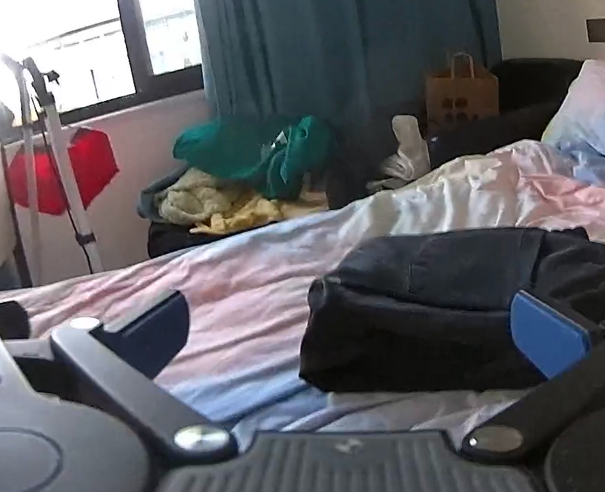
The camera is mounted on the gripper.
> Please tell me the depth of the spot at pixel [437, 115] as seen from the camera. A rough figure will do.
1.81 meters
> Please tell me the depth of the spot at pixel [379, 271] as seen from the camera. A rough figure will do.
0.58 meters
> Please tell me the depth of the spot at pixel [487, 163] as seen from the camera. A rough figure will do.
0.96 meters
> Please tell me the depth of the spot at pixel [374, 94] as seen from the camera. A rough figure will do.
1.92 meters
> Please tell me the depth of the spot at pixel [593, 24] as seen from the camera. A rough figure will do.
1.38 meters
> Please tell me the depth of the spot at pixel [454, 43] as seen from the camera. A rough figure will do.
1.92 meters
